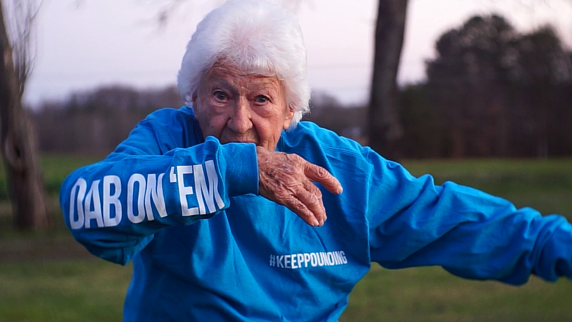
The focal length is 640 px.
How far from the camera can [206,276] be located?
166 centimetres

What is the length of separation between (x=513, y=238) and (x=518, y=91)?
54.2 feet

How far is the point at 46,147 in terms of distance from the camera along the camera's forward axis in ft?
54.0

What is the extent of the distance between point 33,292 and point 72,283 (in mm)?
472

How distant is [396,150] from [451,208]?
5386 mm

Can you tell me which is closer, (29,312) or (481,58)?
(29,312)

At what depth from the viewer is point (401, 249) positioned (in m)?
1.98

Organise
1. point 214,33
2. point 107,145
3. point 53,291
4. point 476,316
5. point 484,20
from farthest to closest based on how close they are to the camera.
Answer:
point 107,145
point 484,20
point 53,291
point 476,316
point 214,33

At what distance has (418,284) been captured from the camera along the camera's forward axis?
21.1 ft

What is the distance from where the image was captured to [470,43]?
14.9 meters

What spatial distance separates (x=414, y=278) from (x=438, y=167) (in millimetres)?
6899

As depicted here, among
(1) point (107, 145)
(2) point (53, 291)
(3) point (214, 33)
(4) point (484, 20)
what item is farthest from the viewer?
(1) point (107, 145)

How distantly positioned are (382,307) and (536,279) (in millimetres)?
2011

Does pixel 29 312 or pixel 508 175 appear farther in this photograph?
pixel 508 175

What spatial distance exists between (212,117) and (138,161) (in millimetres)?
388

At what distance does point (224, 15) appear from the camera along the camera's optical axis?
5.92 feet

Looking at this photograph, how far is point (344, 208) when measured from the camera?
1846 millimetres

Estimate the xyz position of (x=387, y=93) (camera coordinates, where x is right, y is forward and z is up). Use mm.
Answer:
(1124, 6966, 740)

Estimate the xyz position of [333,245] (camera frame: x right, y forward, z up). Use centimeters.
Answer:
(14, 186, -25)

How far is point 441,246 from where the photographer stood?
2.02 metres

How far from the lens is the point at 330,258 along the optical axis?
1.85m

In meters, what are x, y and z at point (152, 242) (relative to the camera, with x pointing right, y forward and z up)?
(-0.34, 1.66, -0.21)

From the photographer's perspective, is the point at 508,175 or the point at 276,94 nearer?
the point at 276,94
